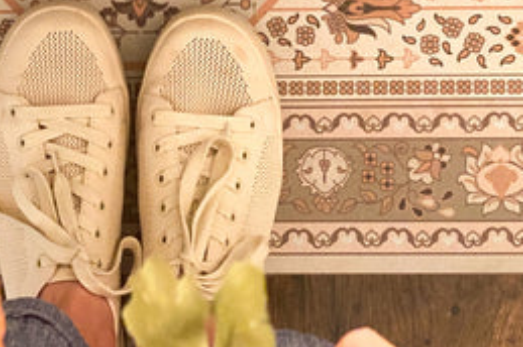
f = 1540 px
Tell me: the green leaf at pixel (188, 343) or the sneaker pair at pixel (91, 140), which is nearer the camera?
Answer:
the green leaf
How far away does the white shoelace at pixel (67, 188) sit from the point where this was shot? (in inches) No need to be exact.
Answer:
approximately 42 in
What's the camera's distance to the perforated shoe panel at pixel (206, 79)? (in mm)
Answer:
approximately 1069 mm
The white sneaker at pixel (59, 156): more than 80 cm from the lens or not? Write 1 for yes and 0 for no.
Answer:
1
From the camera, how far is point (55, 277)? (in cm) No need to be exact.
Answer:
approximately 107 cm
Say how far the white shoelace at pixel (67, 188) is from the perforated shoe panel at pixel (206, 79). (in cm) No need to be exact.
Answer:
approximately 12 cm
